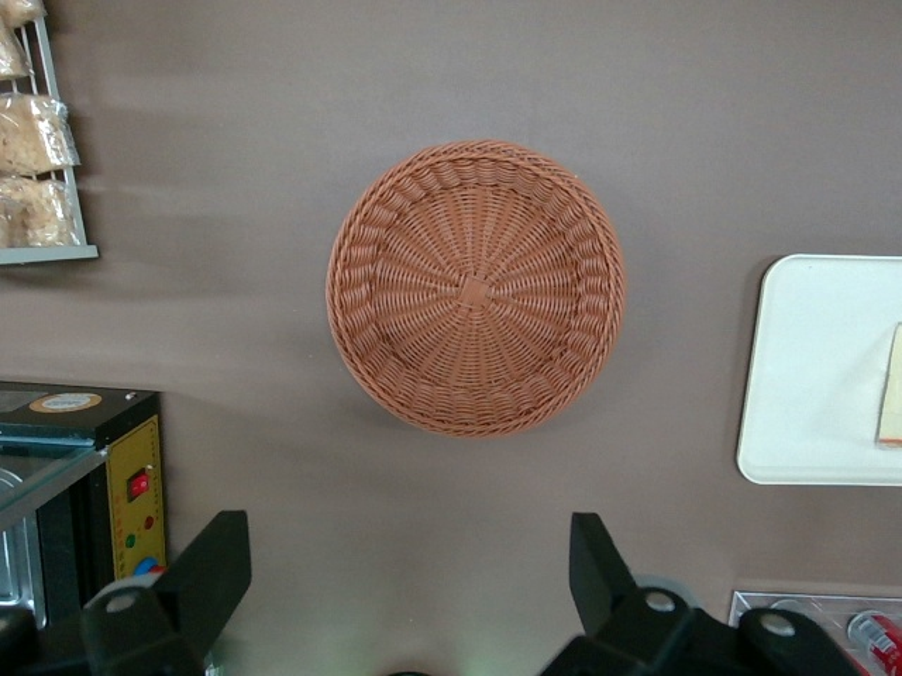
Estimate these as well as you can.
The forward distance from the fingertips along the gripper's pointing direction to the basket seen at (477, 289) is 426 millimeters.
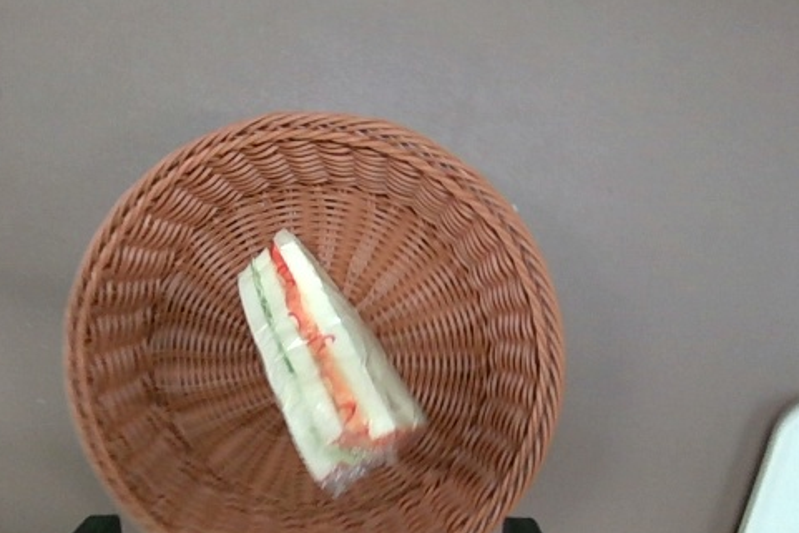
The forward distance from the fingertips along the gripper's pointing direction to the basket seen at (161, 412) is 257 millimeters.
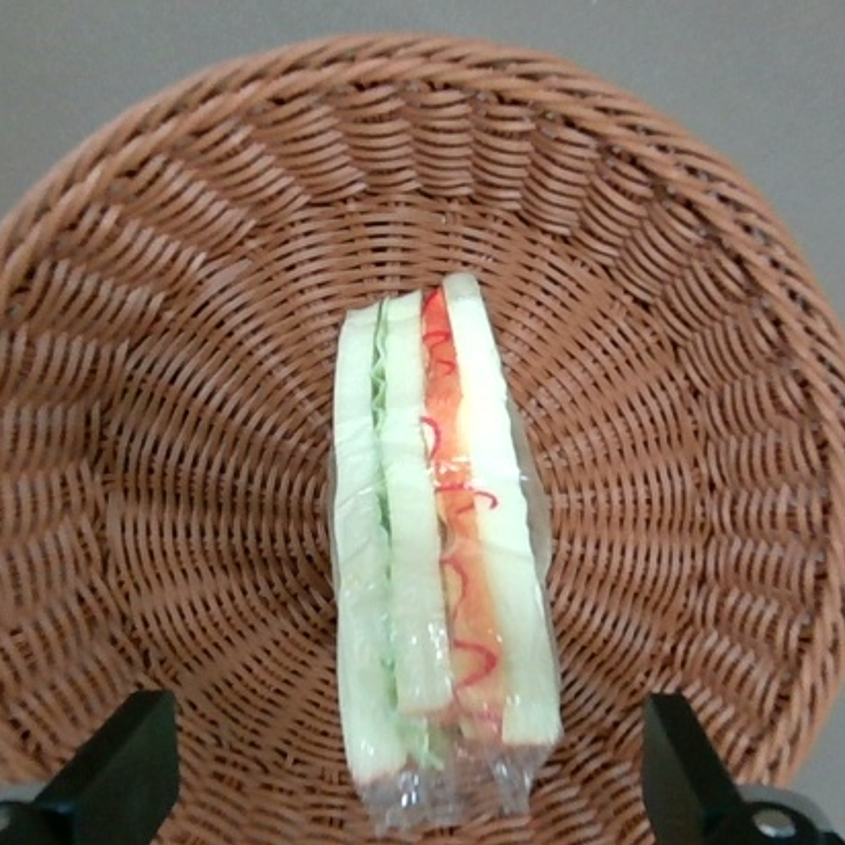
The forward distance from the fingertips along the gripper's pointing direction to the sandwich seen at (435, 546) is 35 millimeters.
